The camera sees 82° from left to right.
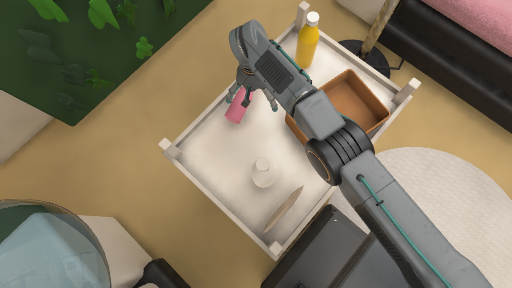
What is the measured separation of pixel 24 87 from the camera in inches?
52.92

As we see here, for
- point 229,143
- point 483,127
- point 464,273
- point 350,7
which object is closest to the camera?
point 464,273

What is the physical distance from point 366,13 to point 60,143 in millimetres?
2050

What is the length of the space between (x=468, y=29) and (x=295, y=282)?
1450 millimetres

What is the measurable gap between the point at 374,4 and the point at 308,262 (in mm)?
1515

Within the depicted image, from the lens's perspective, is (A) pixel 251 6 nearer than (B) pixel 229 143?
No

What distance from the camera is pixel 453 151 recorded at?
1.699m

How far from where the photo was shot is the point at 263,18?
198.3cm

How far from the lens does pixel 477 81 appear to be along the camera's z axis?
5.163 ft

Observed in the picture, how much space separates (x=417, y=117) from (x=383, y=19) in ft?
2.291

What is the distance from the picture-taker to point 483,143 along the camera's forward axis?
1.706 meters

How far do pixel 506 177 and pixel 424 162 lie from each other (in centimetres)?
44.6

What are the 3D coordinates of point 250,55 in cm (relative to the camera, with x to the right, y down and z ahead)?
(-1.2, -18.8, 62.9)

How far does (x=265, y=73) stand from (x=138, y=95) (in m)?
1.475

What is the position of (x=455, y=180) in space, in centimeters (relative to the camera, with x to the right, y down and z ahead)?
(110.9, 20.3, 164.9)

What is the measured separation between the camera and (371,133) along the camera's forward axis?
964 millimetres

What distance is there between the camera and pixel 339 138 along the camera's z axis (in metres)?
0.526

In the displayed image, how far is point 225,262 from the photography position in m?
1.577

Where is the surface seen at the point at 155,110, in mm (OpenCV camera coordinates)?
(-619, -206, 1827)

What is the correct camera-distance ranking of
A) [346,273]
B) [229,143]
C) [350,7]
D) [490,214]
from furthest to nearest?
[350,7] → [490,214] → [229,143] → [346,273]

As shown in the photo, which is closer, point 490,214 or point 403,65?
point 490,214

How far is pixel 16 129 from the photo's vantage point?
1.685m

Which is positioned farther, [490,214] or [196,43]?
[196,43]
